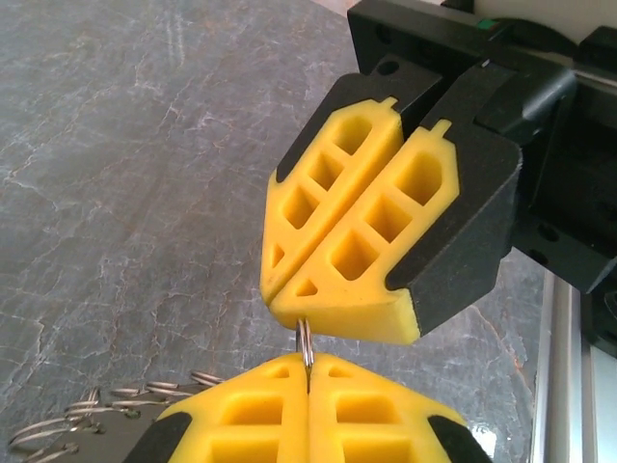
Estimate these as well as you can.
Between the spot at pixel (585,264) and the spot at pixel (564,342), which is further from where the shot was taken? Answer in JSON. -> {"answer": "spot at pixel (564,342)"}
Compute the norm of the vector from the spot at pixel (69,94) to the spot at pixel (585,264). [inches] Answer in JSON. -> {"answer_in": 14.7}
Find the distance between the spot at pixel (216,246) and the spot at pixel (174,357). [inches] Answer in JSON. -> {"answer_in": 3.2}
